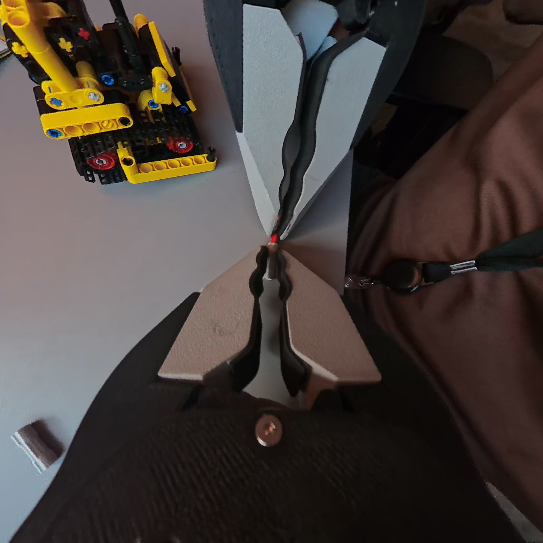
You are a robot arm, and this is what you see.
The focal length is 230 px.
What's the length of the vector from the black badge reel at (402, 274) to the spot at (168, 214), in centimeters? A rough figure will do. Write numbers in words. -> eighteen centimetres
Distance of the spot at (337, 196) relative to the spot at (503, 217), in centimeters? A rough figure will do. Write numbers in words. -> twelve centimetres
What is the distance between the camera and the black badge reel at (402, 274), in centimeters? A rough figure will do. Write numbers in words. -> nineteen centimetres
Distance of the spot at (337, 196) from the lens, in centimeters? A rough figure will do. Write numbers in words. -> seventeen centimetres
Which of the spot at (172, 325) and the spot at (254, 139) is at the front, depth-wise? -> the spot at (172, 325)
